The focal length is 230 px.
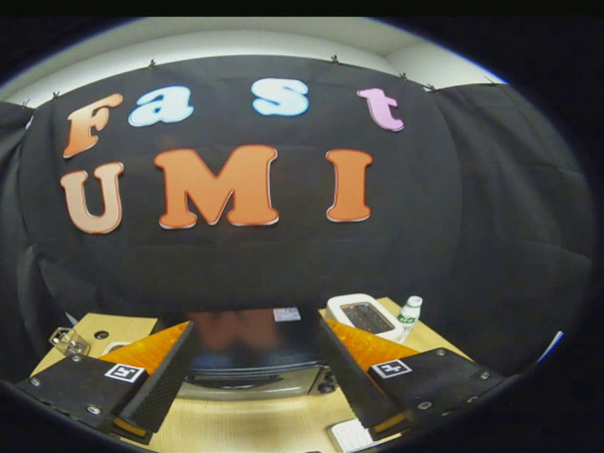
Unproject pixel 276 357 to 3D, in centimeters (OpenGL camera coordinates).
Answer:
(-3.2, -25.3, -33.7)

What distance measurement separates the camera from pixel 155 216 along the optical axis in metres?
0.603

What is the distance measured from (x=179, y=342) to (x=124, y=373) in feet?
0.154

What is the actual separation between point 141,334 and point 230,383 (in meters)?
0.443

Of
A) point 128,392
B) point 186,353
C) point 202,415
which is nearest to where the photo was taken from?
point 128,392

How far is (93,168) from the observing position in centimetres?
50.3

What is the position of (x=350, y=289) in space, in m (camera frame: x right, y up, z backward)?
(0.187, -0.262, -0.830)

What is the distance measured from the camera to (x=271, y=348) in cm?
35.9

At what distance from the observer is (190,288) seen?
67.8 cm

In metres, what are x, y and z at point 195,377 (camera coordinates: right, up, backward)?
(-0.153, -0.269, -0.262)

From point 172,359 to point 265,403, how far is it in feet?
1.394

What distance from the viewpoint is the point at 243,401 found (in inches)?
13.17

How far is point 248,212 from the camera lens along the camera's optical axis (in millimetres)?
676

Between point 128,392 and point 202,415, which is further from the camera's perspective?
point 202,415

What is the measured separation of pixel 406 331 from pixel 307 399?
0.300 m

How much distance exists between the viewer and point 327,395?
377 mm

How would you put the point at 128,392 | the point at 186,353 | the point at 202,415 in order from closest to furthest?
the point at 128,392, the point at 186,353, the point at 202,415

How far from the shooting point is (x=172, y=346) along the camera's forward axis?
0.094 m

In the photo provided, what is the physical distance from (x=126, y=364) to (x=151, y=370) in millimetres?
15

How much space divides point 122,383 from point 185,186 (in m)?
0.658

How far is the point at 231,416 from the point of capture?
0.288m

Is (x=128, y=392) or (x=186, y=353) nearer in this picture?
(x=128, y=392)
